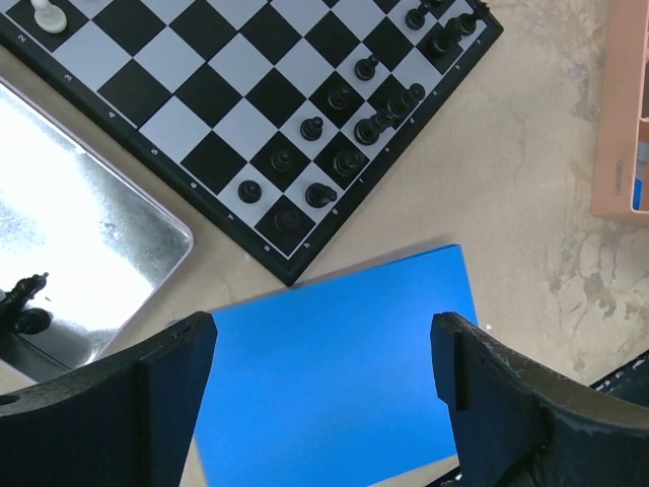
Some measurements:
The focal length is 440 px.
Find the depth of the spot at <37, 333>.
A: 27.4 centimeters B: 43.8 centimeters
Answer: A
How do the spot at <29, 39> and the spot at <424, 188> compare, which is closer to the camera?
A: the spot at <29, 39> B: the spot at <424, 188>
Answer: A
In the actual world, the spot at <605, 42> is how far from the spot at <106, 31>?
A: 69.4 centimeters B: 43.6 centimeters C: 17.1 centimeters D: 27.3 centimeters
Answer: B
